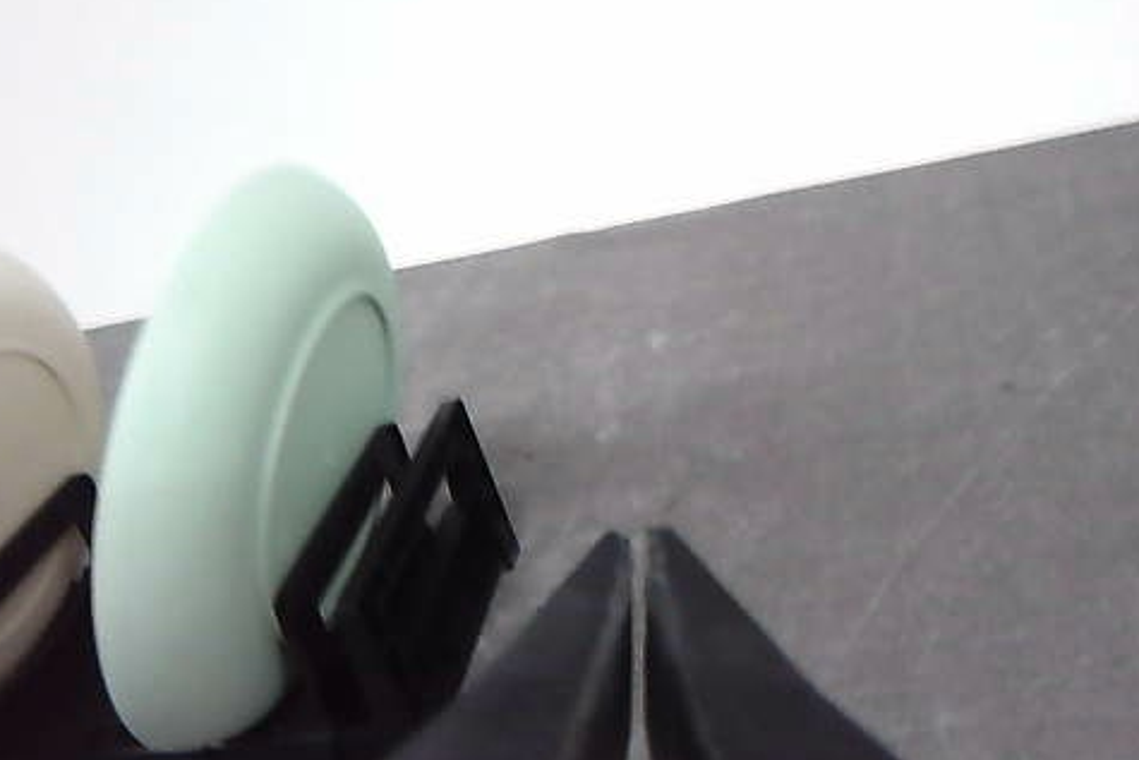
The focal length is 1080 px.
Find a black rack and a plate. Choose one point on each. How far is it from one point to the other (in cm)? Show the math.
Black rack: at (377, 662), depth ≈ 34.4 cm
Plate: at (260, 380), depth ≈ 32.2 cm
Offset across the image ≈ 9.6 cm
Depth offset = 34.4 - 32.2 = 2.2 cm
Total distance = sqrt(offset across the image^2 + depth offset^2) = sqrt(9.6^2 + 2.2^2) = 9.8 cm
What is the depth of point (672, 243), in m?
0.73
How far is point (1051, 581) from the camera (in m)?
0.38
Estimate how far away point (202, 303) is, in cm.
31.1
